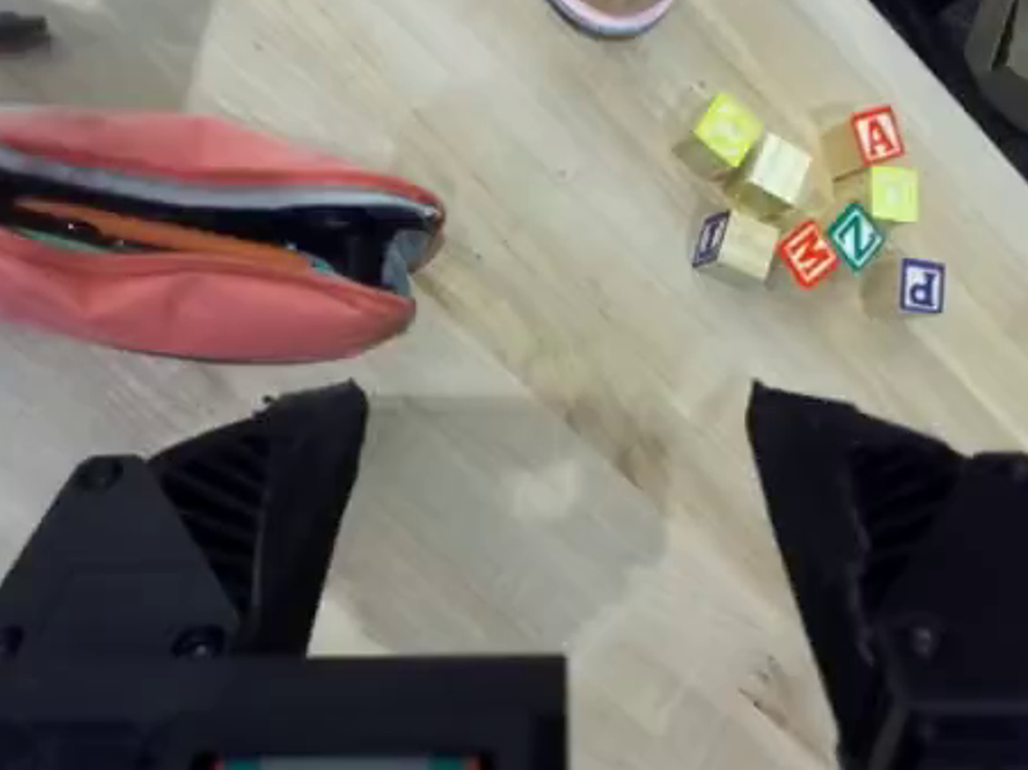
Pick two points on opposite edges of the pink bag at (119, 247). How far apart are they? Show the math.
Physical span: about 8.6 cm
Opposite edges: (109, 343), (134, 116)
Span in pixels = sqrt((134 - 109)^2 + (343 - 116)^2) = 228 px
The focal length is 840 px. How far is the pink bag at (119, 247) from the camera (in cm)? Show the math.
Depth = focal length * physical span / span in pixels = 840 * 8.6 / 228 = 31.7 cm
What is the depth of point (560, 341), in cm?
43.1
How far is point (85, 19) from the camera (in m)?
0.37
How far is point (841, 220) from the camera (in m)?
0.45
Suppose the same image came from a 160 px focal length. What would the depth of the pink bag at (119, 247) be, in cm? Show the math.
Depth = focal length * physical span / span in pixels = 160 * 8.6 / 228 = 6.0 cm
